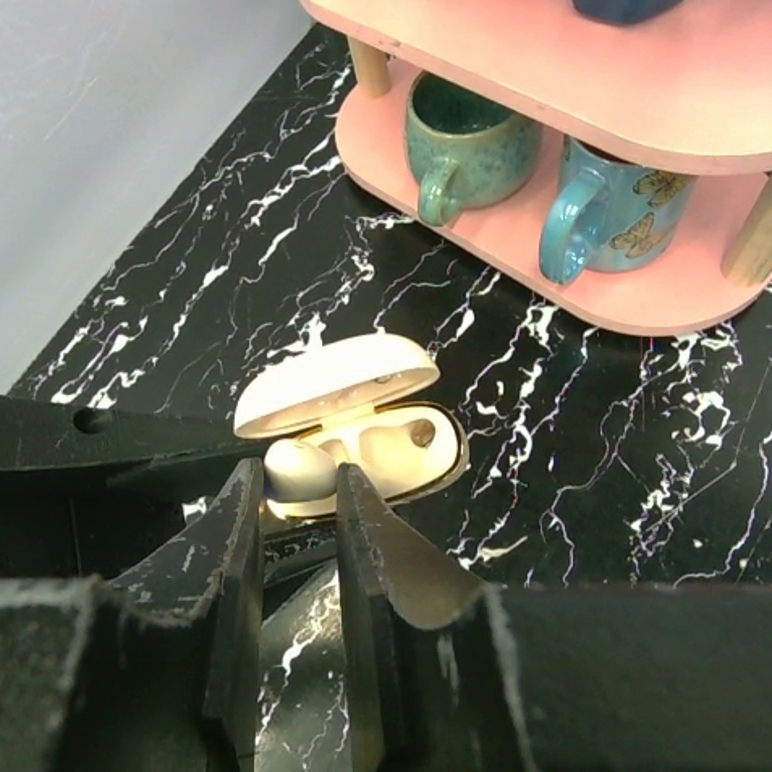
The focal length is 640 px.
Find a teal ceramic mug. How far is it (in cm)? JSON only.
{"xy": [473, 149], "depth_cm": 45.0}
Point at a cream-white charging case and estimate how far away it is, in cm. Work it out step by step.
Position in the image: (329, 395)
Edges: (273, 366), (469, 451)
Span in the image = sqrt((469 - 273)**2 + (451 - 366)**2) = 214 px
Actual span ~ 5.2 cm
Depth = focal length * actual span / span in the image = 640 * 5.2 / 214 = 15.6 cm
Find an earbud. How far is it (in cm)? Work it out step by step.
Position in the image: (300, 470)
Edges: (300, 441), (300, 500)
Span in the image = 500 - 441 = 59 px
Actual span ~ 1.4 cm
Depth = focal length * actual span / span in the image = 640 * 1.4 / 59 = 15.2 cm
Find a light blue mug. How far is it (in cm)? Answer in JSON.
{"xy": [614, 217], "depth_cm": 40.7}
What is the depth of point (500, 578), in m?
0.431
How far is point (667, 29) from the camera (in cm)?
33.8
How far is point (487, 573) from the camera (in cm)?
43.5
